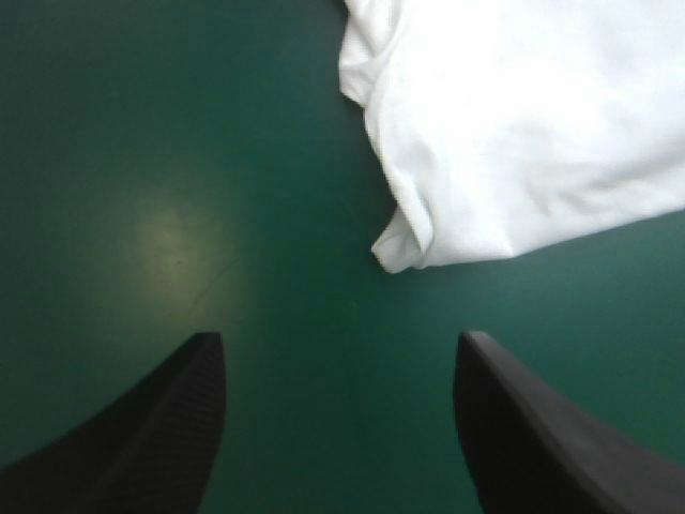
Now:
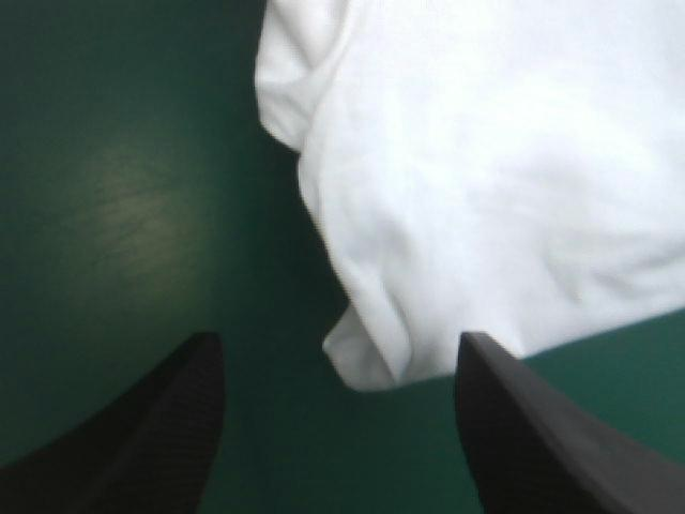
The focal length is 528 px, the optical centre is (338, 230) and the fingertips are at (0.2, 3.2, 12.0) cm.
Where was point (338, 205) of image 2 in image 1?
[390, 132]
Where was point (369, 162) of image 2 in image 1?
[410, 106]
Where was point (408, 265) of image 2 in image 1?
[433, 173]
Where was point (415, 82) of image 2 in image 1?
[442, 63]
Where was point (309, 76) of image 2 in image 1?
[373, 59]
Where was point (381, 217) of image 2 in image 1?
[416, 142]
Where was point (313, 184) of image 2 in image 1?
[374, 121]
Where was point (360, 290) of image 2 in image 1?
[401, 186]
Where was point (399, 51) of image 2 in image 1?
[432, 45]
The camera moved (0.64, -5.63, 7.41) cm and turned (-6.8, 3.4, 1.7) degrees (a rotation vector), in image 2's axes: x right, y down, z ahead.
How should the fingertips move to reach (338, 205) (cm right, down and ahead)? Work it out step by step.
Match in image 1: (390, 132)
Lens distortion: small
Corrected for the turn = (390, 132) rotated by (6.8, -3.4, -1.7) degrees = (356, 65)
Shift in y = 65 - 205 = -140 px
Pixels from centre = 65 - 230 = -165 px
Depth = (focal length * move down - pixels from centre * move ahead) / shift = (528 * (-5.63) - (-165) * 7.41) / (-140) = (-2972.64 - (-1222.65)) / (-140) = -1749.99 / (-140) = 12.5 cm
Right of the camera = (x - centre x) * depth / focal length = (338 - 338) * 12.5 / 528 = 0.0 cm
Down from the camera = (y - centre y) * depth / focal length = (205 - 230) * 12.5 / 528 = -0.6 cm
Offset = (right, down, depth) - fingertips = (0.0, -0.6, 12.5) - (0.2, 3.2, 12.0) = (-0.2, -3.8, 0.5) cm
Would the fingertips close on that exact spot? no
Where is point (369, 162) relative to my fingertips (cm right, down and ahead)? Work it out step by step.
Match in image 1: (410, 106)
Lens distortion: small
Corrected for the turn = (410, 106) rotated by (6.8, -3.4, -1.7) degrees = (376, 37)
Shift in y = 37 - 162 = -125 px
Pixels from centre = 37 - 230 = -193 px
Depth = (focal length * move down - pixels from centre * move ahead) / shift = (528 * (-5.63) - (-193) * 7.41) / (-125) = (-2972.64 - (-1430.13)) / (-125) = -1542.51 / (-125) = 12.3 cm
Right of the camera = (x - centre x) * depth / focal length = (369 - 338) * 12.3 / 528 = 0.7 cm
Down from the camera = (y - centre y) * depth / focal length = (162 - 230) * 12.3 / 528 = -1.6 cm
Offset = (right, down, depth) - fingertips = (0.7, -1.6, 12.3) - (0.2, 3.2, 12.0) = (0.5, -4.8, 0.3) cm
Would the fingertips close on that exact spot? no
